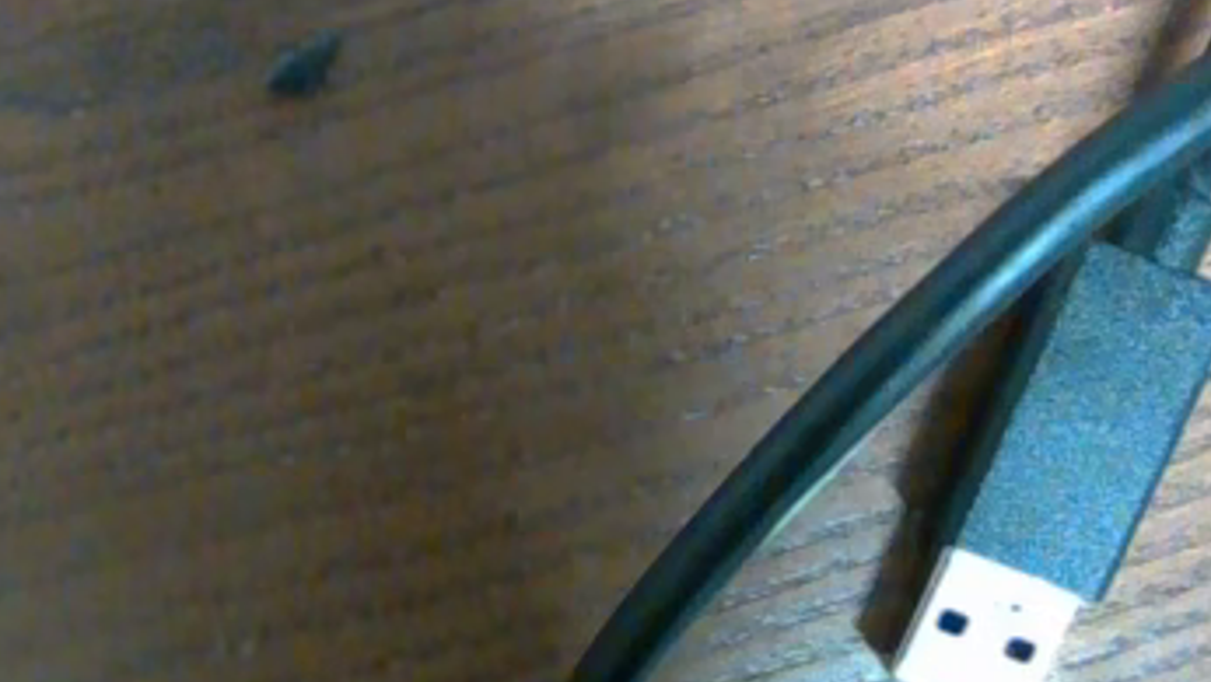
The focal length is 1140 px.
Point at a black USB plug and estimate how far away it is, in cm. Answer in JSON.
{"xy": [1128, 327], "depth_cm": 9.0}
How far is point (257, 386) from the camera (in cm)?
9.5
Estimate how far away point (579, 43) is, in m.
0.094
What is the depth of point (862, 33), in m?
0.095
